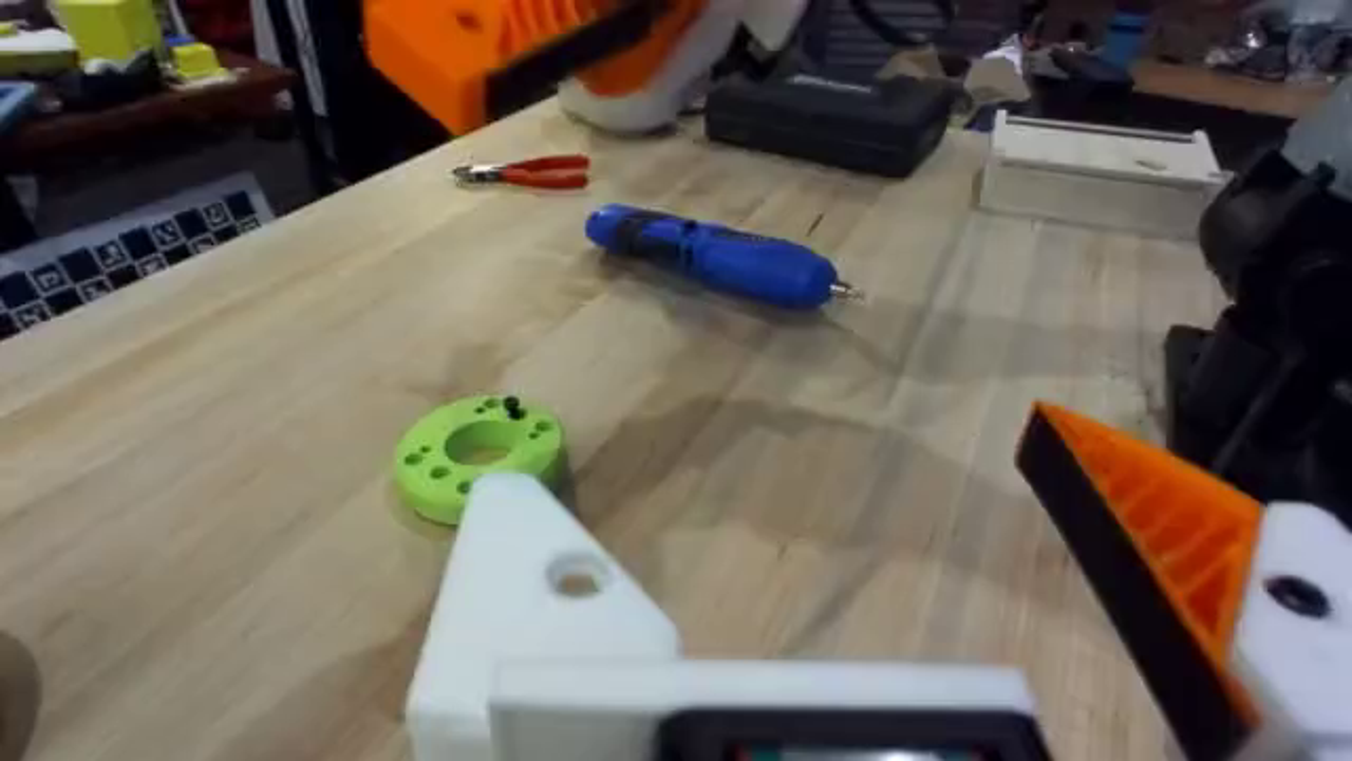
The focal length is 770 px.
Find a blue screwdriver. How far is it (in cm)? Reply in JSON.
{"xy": [717, 254], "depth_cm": 55.7}
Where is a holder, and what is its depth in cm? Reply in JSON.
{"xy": [539, 616], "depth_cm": 12.7}
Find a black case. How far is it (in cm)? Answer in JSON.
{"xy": [824, 115], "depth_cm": 76.3}
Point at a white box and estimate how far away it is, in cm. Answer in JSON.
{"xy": [1099, 170], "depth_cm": 66.2}
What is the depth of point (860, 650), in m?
0.333
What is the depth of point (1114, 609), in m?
0.165
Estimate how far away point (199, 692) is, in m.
0.312
